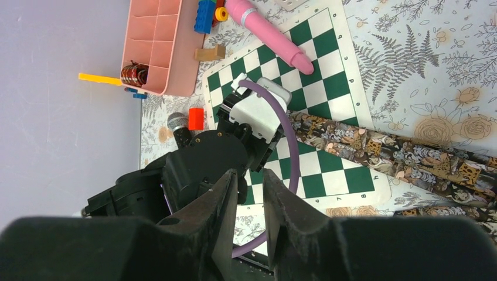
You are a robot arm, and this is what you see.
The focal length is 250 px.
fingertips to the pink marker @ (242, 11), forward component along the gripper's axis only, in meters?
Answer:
Still 0.409m.
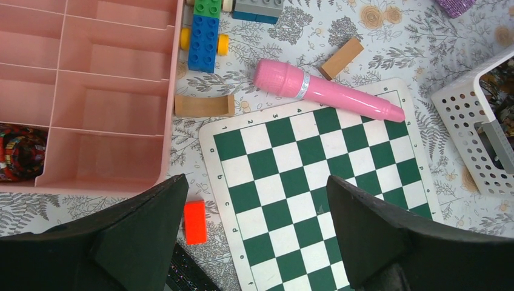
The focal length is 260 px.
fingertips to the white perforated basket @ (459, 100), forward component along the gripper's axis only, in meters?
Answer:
Still 0.212m.
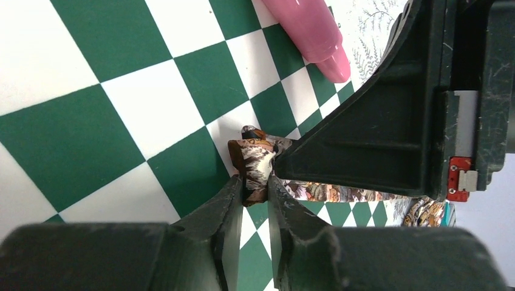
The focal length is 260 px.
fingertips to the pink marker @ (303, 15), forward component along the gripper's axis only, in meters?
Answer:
Still 0.095m.
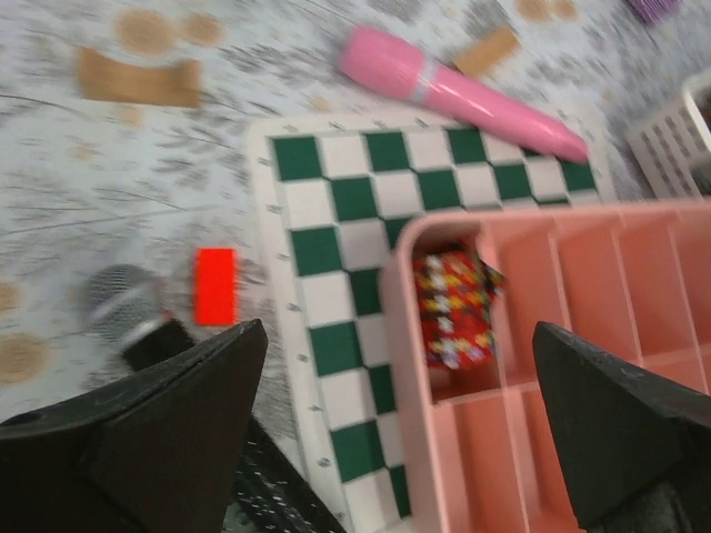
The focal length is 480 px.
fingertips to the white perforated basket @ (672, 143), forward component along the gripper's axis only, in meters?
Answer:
Still 0.287m.
